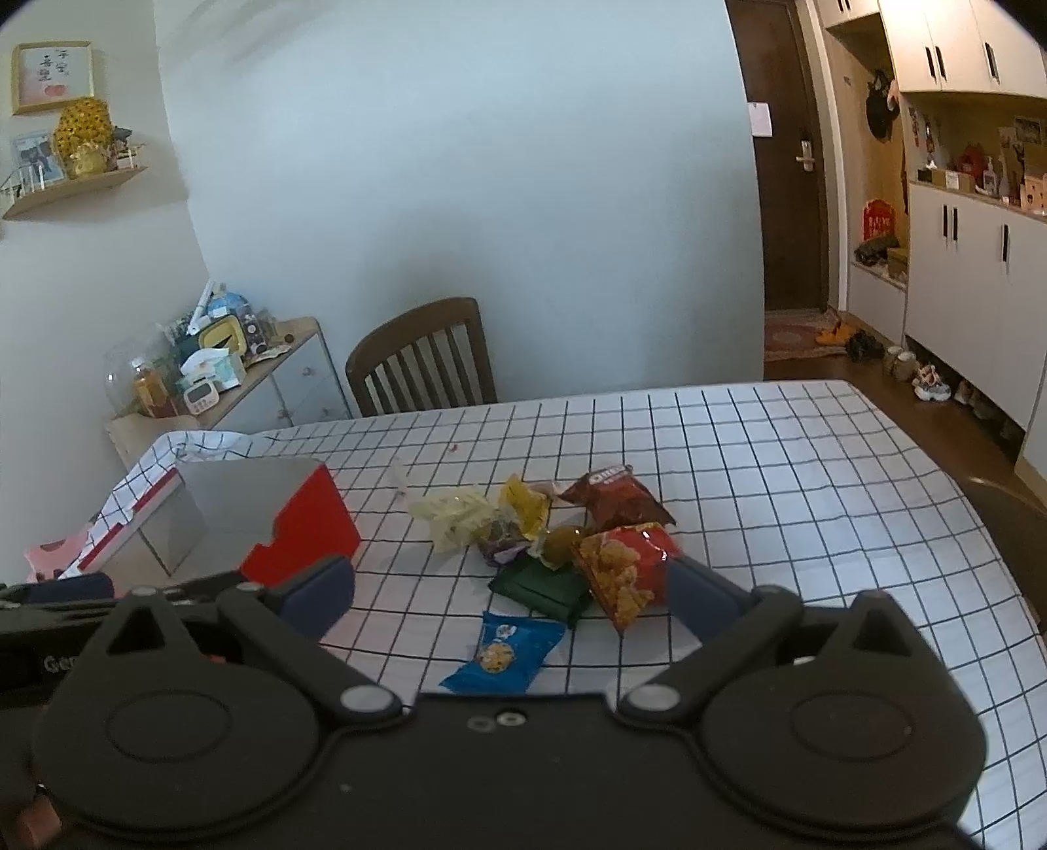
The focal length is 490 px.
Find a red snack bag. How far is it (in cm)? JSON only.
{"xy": [612, 494], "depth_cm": 42.6}
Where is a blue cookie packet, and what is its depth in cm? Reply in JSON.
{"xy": [514, 647], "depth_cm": 33.4}
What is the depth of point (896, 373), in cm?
184.1
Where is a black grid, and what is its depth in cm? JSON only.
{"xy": [798, 488], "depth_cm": 44.3}
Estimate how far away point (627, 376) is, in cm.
136.7
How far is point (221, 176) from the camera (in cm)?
109.3
